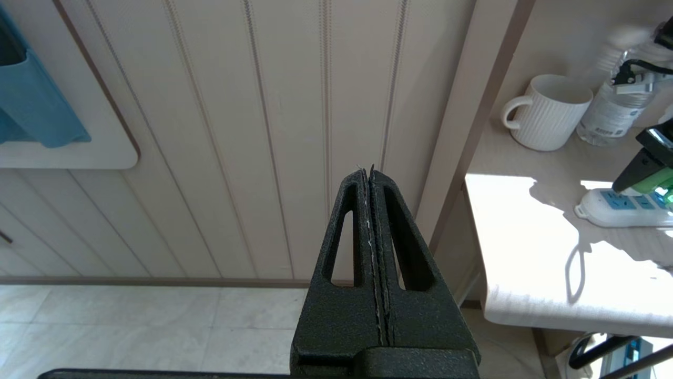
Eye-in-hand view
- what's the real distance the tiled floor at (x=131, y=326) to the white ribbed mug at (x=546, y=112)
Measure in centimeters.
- Roughly 119.5 cm in a straight line.
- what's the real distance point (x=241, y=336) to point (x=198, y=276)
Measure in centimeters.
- Roughly 23.2 cm in a straight line.
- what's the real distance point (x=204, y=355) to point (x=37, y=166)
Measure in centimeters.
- Roughly 63.6 cm in a straight line.
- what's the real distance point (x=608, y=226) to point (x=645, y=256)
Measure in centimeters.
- Roughly 5.0 cm in a straight line.
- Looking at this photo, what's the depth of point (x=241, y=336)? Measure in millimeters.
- The camera is 1020 mm from point (x=241, y=336).
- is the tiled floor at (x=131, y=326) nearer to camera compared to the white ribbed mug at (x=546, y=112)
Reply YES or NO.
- NO
